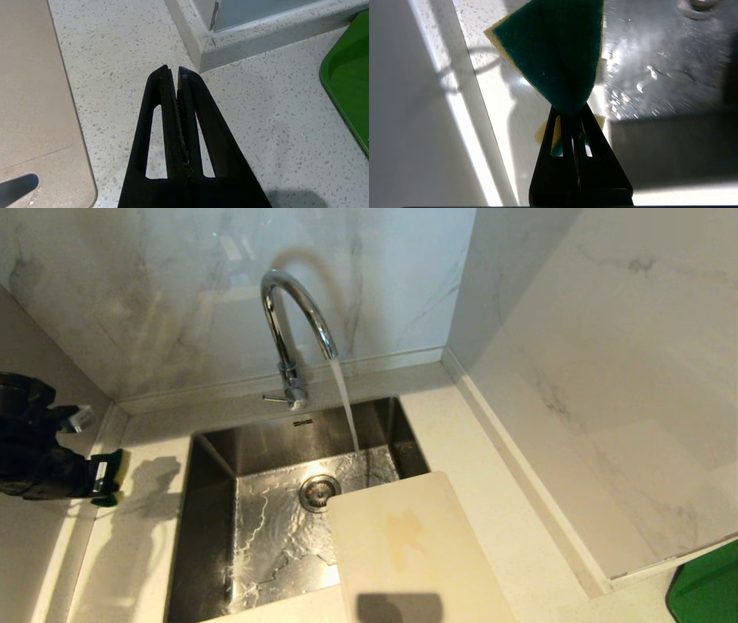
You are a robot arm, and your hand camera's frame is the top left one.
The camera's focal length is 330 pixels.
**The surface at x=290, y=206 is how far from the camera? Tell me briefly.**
Depth: 12.0 in.

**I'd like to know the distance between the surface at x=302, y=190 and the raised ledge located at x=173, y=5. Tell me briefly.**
I'd say 8.7 in.

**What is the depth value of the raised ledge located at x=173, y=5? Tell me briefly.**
Roughly 14.0 in from the viewpoint.

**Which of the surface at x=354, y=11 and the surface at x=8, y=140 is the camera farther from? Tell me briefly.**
The more distant is the surface at x=354, y=11.

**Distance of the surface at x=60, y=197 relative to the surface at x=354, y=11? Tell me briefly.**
Roughly 13.7 in.

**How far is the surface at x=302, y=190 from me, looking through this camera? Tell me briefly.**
About 12.2 in.

